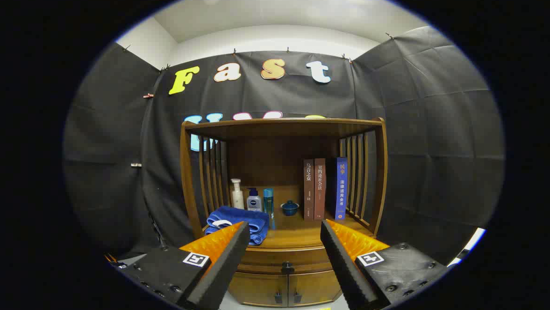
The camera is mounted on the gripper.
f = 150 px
**Question:** Which of the point at x=348, y=191 and the small dark knob seen at x=287, y=267 is at the greater distance from the camera? Use a full sentence.
**Answer:** Of the point at x=348, y=191 and the small dark knob seen at x=287, y=267, the one sitting further away is the point at x=348, y=191.

**Question:** Is the wooden cabinet seen at x=282, y=126 nearer the camera than the blue lidded cup seen at x=290, y=208, or is it the reverse? Use a full sentence.
**Answer:** Of the blue lidded cup seen at x=290, y=208 and the wooden cabinet seen at x=282, y=126, the one nearer the lens is the wooden cabinet.

**Question:** What's the range from the camera to the small blue-capped bottle seen at x=253, y=200? Use a full sentence.
**Answer:** The z-distance from the camera to the small blue-capped bottle seen at x=253, y=200 is 24.3 inches.

**Question:** From the camera, how far is the folded blue towel seen at x=240, y=214? Use a full sentence.
**Answer:** In camera coordinates, the folded blue towel seen at x=240, y=214 has a depth of 19.0 inches.

**Question:** The countertop seen at x=301, y=236 to the point at x=290, y=144, how far? Use a full sentence.
**Answer:** The actual distance between the countertop seen at x=301, y=236 and the point at x=290, y=144 is close to 18.5 inches.

**Question:** How far apart are the small dark knob seen at x=287, y=267 and the blue lidded cup seen at x=290, y=208 in real space, point to point? Use a full sentence.
**Answer:** A string stretched from the small dark knob seen at x=287, y=267 to the blue lidded cup seen at x=290, y=208 would measure 11.8 inches.

**Question:** what depth is the countertop seen at x=301, y=236 at
Use a full sentence.
**Answer:** The range from the camera to the countertop seen at x=301, y=236 is 16.3 inches.

